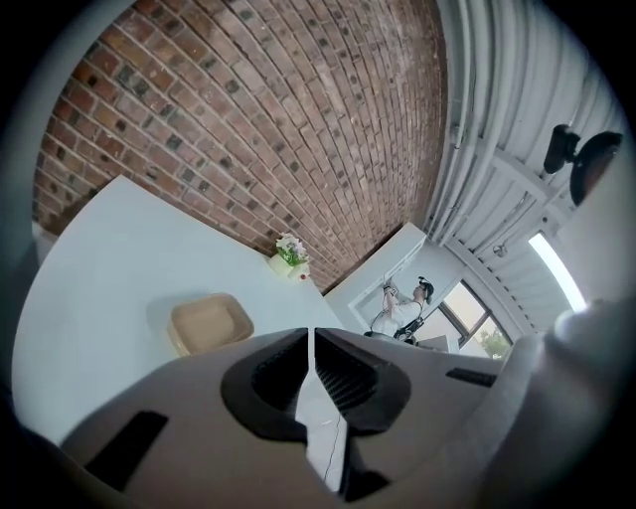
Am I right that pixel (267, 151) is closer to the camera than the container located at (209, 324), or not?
no

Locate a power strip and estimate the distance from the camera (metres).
not visible

